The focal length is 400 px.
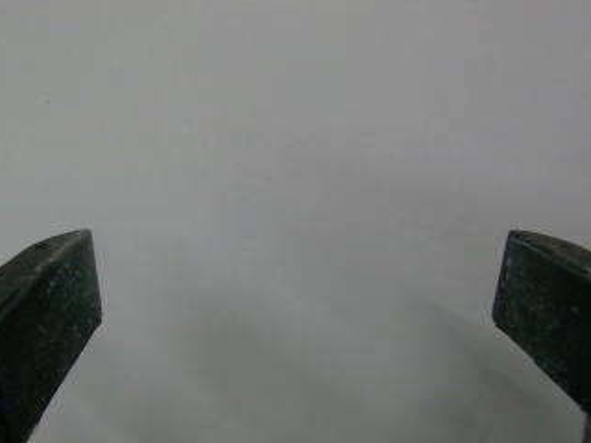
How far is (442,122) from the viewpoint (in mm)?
153

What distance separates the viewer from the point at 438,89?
16.3cm

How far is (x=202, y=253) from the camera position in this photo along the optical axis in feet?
0.416

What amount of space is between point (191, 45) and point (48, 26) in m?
0.096

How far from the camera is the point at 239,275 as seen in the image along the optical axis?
122mm

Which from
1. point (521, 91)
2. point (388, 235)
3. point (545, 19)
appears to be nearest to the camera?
point (388, 235)

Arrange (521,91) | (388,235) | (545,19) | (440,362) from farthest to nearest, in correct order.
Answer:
(545,19) > (521,91) > (388,235) > (440,362)

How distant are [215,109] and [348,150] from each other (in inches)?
2.33

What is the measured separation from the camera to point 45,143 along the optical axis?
6.37 inches

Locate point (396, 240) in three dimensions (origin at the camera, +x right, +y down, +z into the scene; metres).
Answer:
(0.031, 0.006, 0.126)

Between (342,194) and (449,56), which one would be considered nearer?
(342,194)

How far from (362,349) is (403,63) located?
0.123 m

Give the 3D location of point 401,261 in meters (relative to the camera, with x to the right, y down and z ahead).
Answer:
(0.031, 0.012, 0.122)

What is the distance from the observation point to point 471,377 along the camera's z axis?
0.103 meters

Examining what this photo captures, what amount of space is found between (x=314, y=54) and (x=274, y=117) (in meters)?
0.043

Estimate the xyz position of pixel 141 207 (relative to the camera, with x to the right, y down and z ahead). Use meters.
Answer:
(-0.055, -0.005, 0.139)

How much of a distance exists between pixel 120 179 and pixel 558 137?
157 millimetres

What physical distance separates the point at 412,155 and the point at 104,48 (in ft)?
0.539

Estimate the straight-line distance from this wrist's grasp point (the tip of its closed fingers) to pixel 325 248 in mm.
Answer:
16

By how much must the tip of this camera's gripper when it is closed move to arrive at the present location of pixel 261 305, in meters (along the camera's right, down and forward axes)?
(-0.010, 0.018, 0.003)

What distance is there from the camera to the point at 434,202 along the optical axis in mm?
133

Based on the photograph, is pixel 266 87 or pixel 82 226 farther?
pixel 266 87

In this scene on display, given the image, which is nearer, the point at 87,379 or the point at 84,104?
the point at 87,379

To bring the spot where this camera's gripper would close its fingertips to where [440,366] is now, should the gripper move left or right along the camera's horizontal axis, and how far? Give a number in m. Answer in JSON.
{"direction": "right", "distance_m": 0.037}

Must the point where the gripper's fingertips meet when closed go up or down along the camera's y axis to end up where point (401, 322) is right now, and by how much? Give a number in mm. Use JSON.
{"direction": "down", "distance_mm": 21}

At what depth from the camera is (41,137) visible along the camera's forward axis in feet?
0.538

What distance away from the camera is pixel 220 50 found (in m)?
0.189
